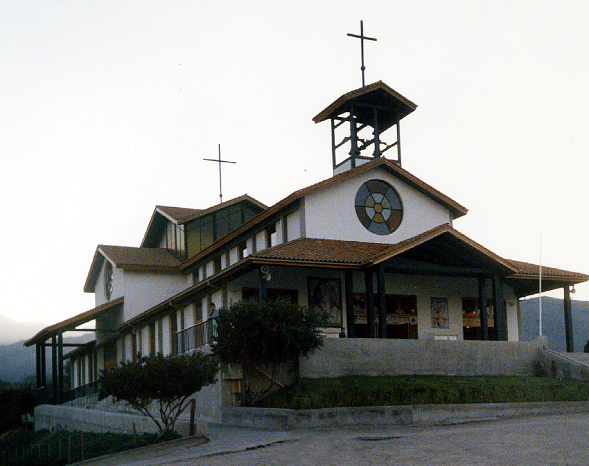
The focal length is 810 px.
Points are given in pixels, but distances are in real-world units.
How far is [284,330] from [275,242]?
9.19m

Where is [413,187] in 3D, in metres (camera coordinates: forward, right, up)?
(30.05, 4.43, 1.67)

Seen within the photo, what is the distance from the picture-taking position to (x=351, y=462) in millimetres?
13125

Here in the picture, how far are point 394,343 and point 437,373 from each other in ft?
5.34

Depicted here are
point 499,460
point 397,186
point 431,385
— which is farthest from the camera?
point 397,186

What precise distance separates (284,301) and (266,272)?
99.8 inches

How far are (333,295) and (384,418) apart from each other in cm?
948

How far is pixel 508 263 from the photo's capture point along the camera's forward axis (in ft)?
87.8

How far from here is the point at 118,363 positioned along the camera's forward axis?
1518 inches

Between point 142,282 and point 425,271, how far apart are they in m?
16.7

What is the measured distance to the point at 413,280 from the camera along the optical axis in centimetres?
2905

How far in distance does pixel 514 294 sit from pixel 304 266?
1117 centimetres

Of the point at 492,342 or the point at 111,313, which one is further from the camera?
the point at 111,313

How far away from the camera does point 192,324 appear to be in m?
30.7

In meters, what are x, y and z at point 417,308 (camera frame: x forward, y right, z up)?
(29.00, 4.42, -2.69)

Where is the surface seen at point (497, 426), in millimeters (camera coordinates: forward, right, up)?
(16719, 4191, -4008)

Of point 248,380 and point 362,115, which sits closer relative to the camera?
point 248,380

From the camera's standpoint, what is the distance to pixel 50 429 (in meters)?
36.1

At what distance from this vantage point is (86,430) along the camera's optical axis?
96.1 feet

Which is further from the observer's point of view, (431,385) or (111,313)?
(111,313)

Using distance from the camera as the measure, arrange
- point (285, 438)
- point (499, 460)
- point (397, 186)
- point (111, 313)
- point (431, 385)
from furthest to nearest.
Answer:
1. point (111, 313)
2. point (397, 186)
3. point (431, 385)
4. point (285, 438)
5. point (499, 460)

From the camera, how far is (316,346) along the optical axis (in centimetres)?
2122

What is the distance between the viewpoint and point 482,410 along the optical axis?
19234 mm
